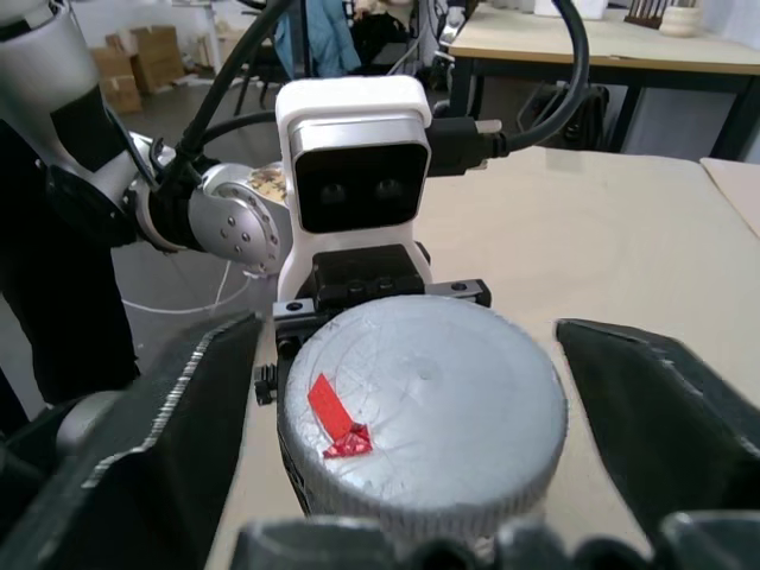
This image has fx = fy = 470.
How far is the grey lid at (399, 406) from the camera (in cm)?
8.2
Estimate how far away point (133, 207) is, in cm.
30.0
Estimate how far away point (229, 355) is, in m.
0.078
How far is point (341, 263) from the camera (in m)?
0.158
